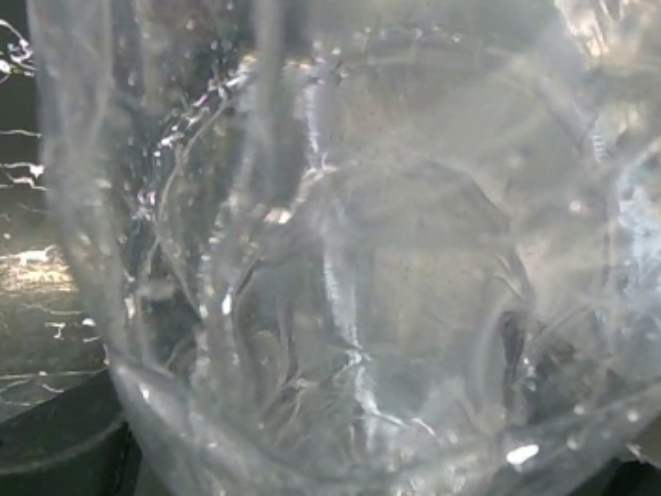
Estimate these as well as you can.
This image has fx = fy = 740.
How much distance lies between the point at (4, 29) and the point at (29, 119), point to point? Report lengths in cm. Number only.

8.3

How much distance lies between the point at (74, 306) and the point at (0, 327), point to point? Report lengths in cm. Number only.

4.3

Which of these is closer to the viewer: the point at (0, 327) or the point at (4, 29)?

point at (0, 327)

